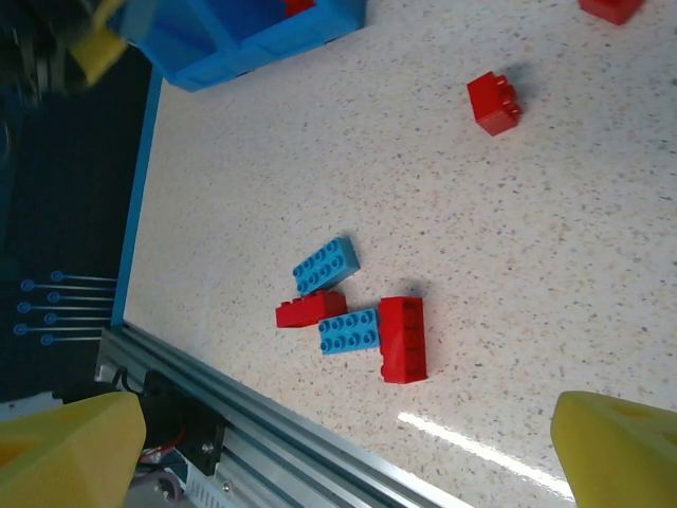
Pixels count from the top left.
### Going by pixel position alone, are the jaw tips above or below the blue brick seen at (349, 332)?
below

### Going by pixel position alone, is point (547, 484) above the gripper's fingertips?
no

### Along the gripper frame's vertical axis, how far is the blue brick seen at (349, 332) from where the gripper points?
down by 0.140 meters

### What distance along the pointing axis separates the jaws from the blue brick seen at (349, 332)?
0.220 meters

